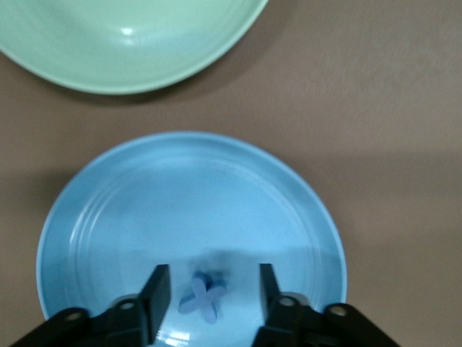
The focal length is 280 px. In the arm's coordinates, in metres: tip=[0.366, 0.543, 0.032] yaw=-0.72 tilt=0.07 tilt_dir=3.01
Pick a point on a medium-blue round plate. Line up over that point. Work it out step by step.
Medium-blue round plate: at (191, 202)
Spot straight below the gripper: (219, 254)
Error right in the image ≈ -0.018 m
Error up in the image ≈ 0.037 m
Image right, in the arm's axes = (cos(yaw), sin(yaw)) = (cos(-0.72), sin(-0.72)) = (0.752, -0.659)
Image up, in the arm's axes = (-sin(yaw), cos(yaw)) = (0.659, 0.752)
Move = error right · image right + error up · image up = -0.018 · (0.752, -0.659) + 0.037 · (0.659, 0.752) = (0.011, 0.040) m
Target = tip + move = (0.366, 0.543) + (0.011, 0.040) = (0.377, 0.583) m
Distance to move = √(0.011² + 0.040²) = 0.041 m
Lined up before the move (within 0.02 m)? 0.041 ≥ 0.02, so no
